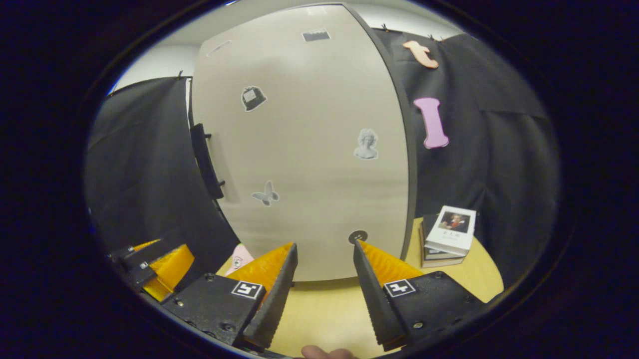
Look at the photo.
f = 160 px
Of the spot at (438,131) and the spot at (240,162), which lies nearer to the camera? The spot at (240,162)
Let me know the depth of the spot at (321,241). 26.9 cm
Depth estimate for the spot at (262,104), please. 18.8 cm
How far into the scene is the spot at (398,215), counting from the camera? 26.1 cm
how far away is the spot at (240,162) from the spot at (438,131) 91.3 cm
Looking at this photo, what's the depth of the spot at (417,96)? 63.3 cm
